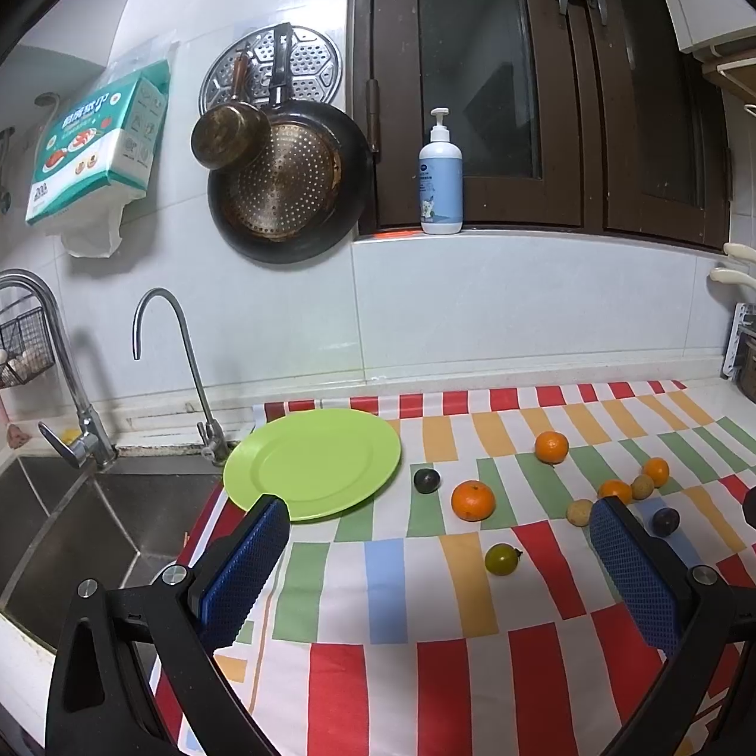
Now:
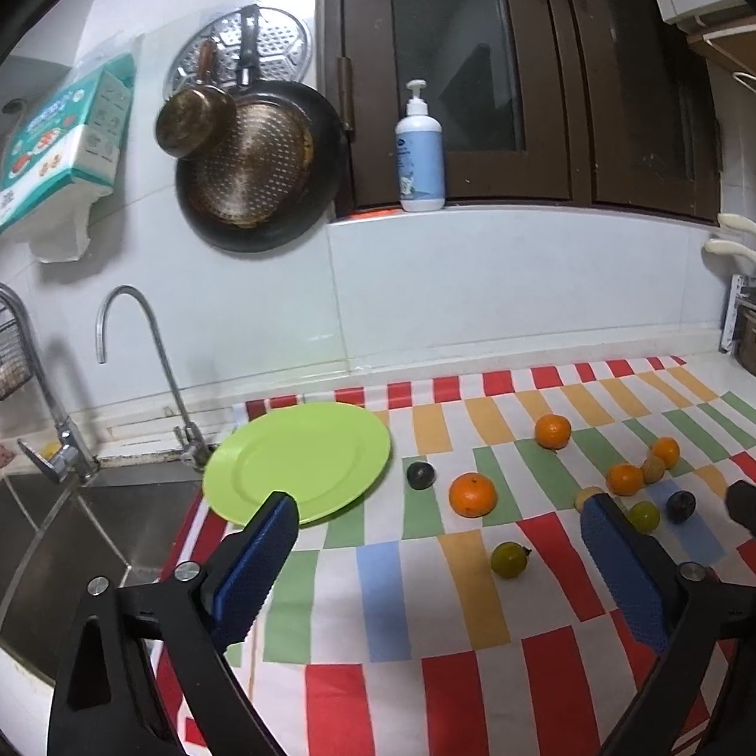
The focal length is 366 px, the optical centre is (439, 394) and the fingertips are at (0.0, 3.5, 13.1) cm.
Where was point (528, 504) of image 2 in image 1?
[523, 512]
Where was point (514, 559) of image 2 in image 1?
[505, 559]
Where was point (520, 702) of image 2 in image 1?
[503, 687]
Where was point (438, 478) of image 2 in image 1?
[443, 484]
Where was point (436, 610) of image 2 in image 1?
[433, 601]
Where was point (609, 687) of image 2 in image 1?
[587, 681]
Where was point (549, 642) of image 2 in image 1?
[533, 636]
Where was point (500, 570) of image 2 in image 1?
[493, 568]
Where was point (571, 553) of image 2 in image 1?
[559, 557]
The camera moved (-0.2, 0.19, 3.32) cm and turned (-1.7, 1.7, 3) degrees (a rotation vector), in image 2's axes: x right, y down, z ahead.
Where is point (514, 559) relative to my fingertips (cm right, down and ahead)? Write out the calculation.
Match in image 1: (505, 559)
Lens distortion: significant, but it mostly cancels in the depth
With the camera's turn undone = (505, 559) rotated by (1.7, -1.7, -3) degrees = (501, 542)
Shift in y = 542 - 559 = -17 px
Pixels from centre = 542 - 394 = 148 px
Depth = (focal length × move down - pixels from centre × move ahead) / shift = (366 × 0.19 - 148 × 3.32) / (-17) = (69.54 - 491.36) / (-17) = -421.82 / (-17) = 24.8 cm
Right of the camera ≈ 5.6 cm
Down from the camera ≈ 12.2 cm
Offset = (right, down, depth) - fingertips = (5.6, 12.2, 24.8) - (0.0, 3.5, 13.1) = (5.6, 8.7, 11.7) cm
Between the fingers? no
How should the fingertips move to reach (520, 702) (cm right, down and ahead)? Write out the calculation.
Match in image 1: (503, 687)
Lens distortion: too large to triangulate
Estimated depth ≈ 16.1 cm
Right of the camera ≈ 5.0 cm
Down from the camera ≈ 18.9 cm
Offset = (right, down, depth) - fingertips = (5.0, 18.9, 16.1) - (0.0, 3.5, 13.1) = (5.0, 15.4, 3.0) cm
Between the fingers? no
